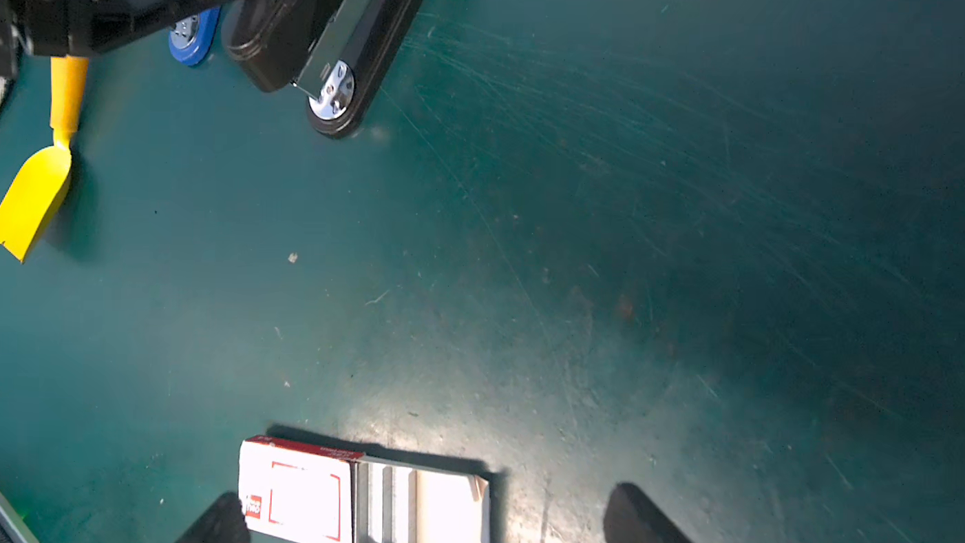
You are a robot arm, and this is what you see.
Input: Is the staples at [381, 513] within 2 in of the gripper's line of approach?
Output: No.
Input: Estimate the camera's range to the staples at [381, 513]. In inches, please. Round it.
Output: Depth: 8 in.
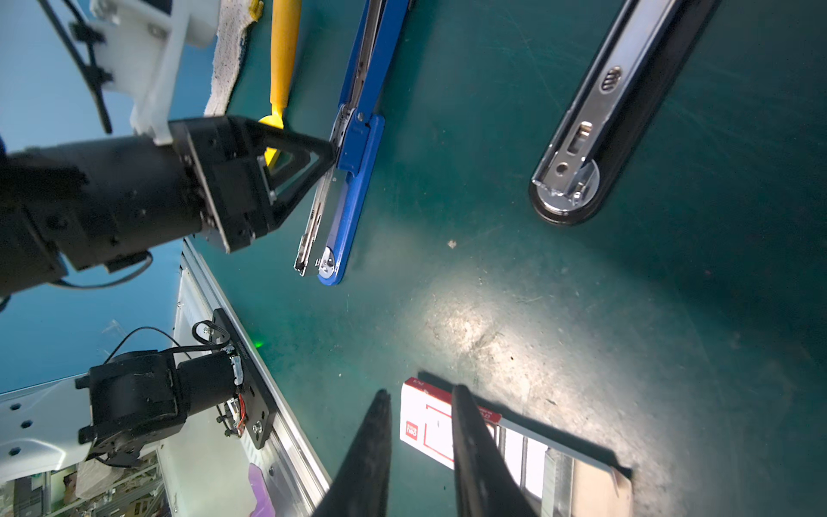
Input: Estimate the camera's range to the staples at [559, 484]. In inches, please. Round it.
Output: Depth: 6 in.
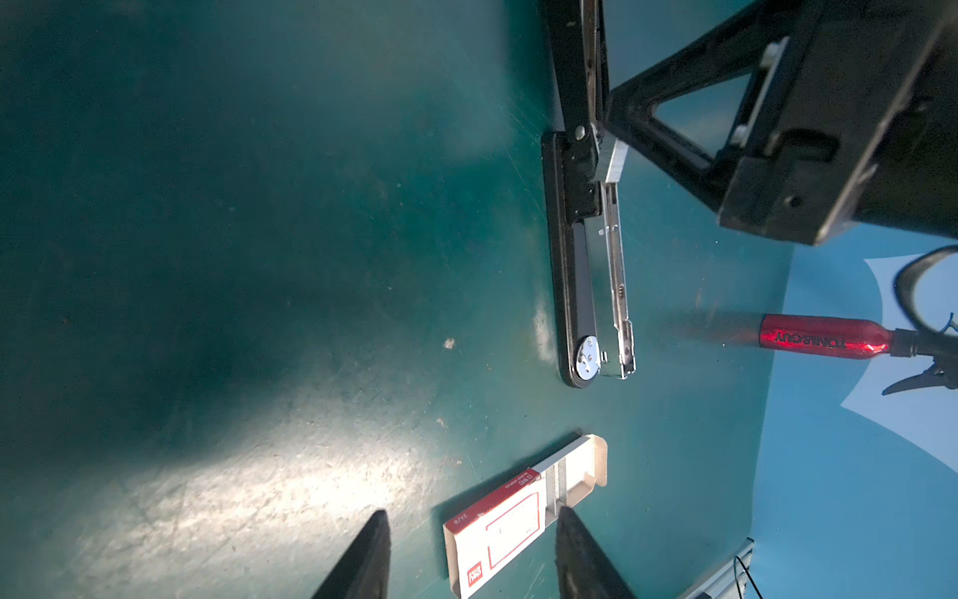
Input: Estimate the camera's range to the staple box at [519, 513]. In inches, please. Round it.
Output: Depth: 8 in.
